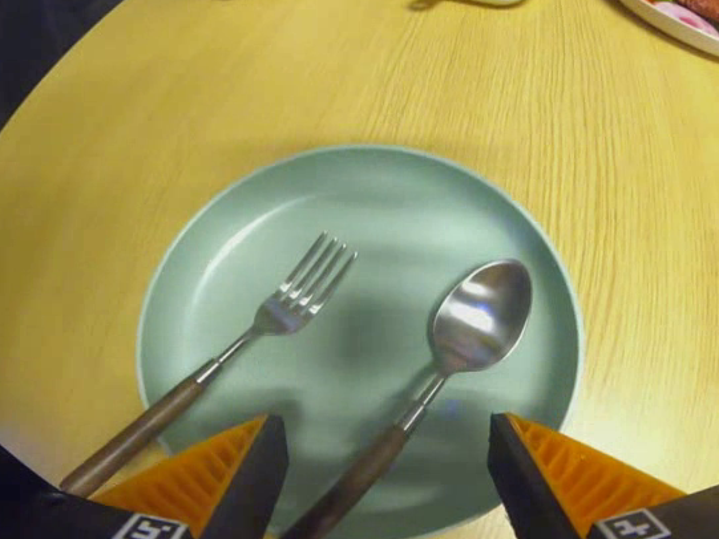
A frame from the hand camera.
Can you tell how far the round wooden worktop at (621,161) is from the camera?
8.7 inches

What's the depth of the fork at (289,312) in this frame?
8.4 inches

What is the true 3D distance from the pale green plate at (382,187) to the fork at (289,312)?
3.5 inches

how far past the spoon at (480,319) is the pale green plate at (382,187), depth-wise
1.3 inches

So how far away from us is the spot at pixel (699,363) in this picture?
6.7 inches

